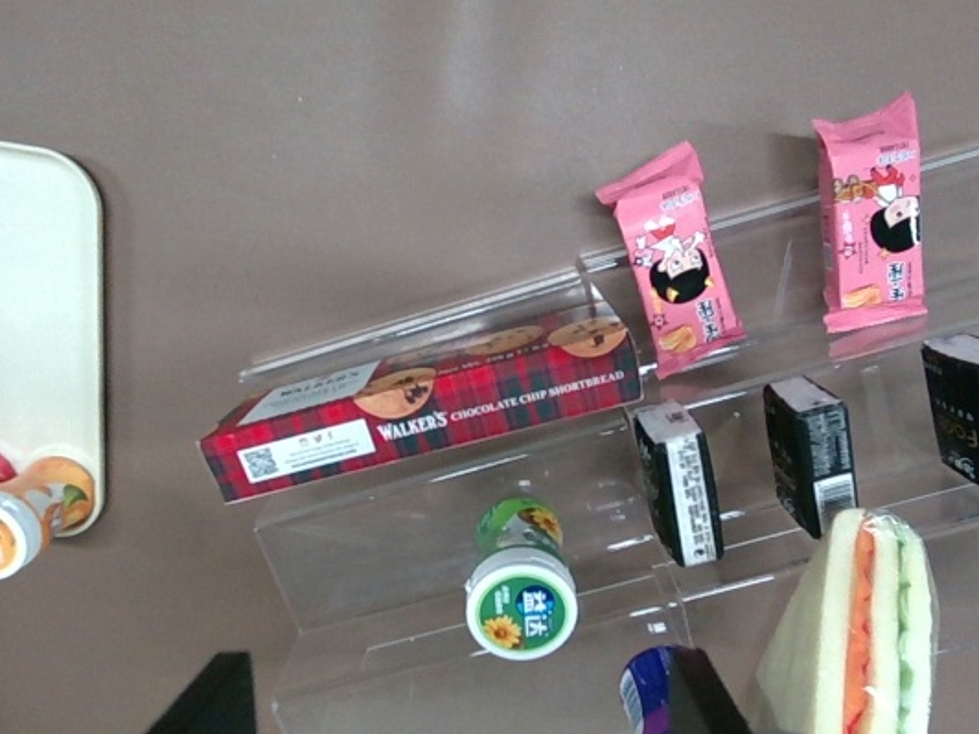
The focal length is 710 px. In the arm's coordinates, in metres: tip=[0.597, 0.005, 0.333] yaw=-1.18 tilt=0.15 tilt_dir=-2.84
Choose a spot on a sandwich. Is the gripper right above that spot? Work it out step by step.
Sandwich: pixel (845, 670)
Where the gripper would land: (501, 394)
Offset right in the image ~ 0.153 m
Offset up in the image ~ -0.104 m
Image right, in the arm's axes = (cos(yaw), sin(yaw)) = (cos(-1.18), sin(-1.18)) = (0.381, -0.925)
Image up, in the arm's axes = (-sin(yaw), cos(yaw)) = (0.925, 0.381)
Move = offset right * image right + offset up * image up = 0.153 * (0.381, -0.925) + (-0.104) * (0.925, 0.381) = (-0.038, -0.181) m
New position = tip + move = (0.597, 0.005) + (-0.038, -0.181) = (0.559, -0.176) m
Distance to move = sqrt((-0.038)**2 + (-0.181)**2) = 0.185 m
Lined up (within 0.02 m)? 0.185 >= 0.02, so no
